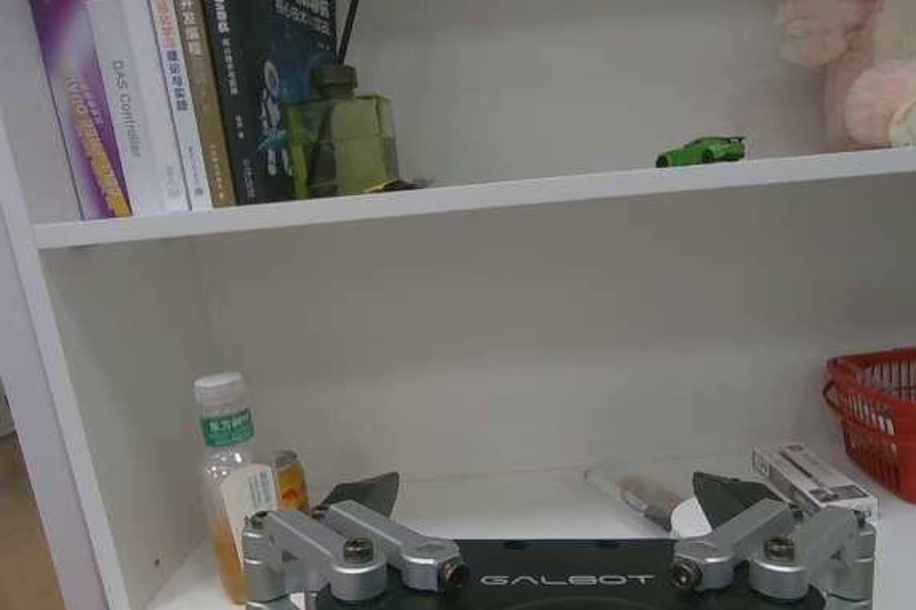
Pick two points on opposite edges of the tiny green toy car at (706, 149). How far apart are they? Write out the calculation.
Real span ≈ 7.4 cm
Edges: (659, 155), (743, 146)
Span in the image = sqrt((743 - 659)^2 + (155 - 146)^2) = 84 px
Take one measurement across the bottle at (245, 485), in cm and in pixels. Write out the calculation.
Real span ≈ 6.1 cm
Edges: (202, 492), (274, 481)
Span in the image = sqrt((274 - 202)^2 + (492 - 481)^2) = 73 px
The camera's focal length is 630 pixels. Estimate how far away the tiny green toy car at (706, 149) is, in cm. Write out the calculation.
Distance = focal length * real span / span in the image = 630 * 7.4 / 84 = 55.5 cm
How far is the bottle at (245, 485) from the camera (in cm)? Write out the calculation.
Distance = focal length * real span / span in the image = 630 * 6.1 / 73 = 52.6 cm
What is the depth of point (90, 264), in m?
0.536
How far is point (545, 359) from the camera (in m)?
0.749
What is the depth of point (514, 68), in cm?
67.5
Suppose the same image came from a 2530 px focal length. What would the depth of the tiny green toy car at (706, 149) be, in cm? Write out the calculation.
Distance = focal length * real span / span in the image = 2530 * 7.4 / 84 = 222.9 cm
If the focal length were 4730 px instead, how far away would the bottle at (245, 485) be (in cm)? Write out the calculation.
Distance = focal length * real span / span in the image = 4730 * 6.1 / 73 = 395.2 cm
